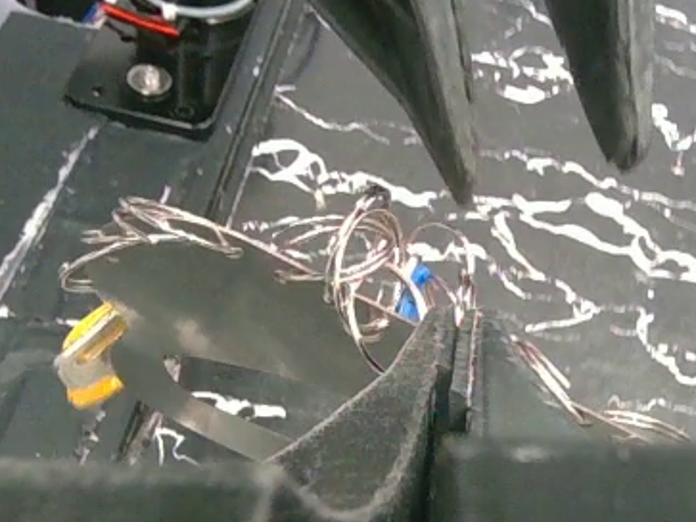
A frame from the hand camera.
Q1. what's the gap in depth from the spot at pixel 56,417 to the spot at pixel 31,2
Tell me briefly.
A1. 13.4 cm, approximately.

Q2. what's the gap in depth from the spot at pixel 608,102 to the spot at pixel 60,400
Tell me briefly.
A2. 16.8 cm, approximately.

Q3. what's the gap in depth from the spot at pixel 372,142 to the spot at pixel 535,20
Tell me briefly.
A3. 8.7 cm, approximately.

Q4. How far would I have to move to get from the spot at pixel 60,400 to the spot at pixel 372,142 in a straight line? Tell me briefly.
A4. About 19.2 cm.

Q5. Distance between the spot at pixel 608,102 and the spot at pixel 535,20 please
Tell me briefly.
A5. My estimate is 38.1 cm.

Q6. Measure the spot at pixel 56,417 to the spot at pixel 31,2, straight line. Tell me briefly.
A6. Best guess: 24.2 cm.

